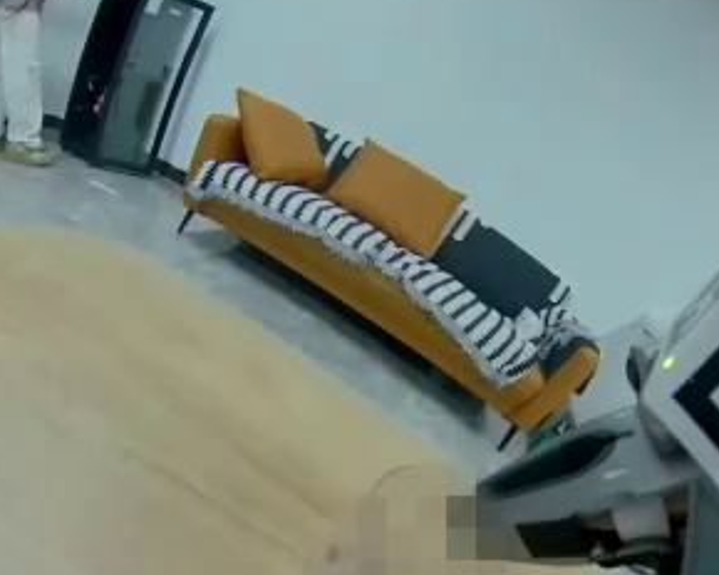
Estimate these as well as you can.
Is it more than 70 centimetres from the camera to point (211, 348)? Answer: No.
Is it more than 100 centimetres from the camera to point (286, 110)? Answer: Yes.
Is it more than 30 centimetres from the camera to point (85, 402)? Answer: No.
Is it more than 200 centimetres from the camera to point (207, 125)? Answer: No.
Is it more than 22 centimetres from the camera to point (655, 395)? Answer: No.
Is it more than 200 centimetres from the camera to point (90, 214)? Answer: No.
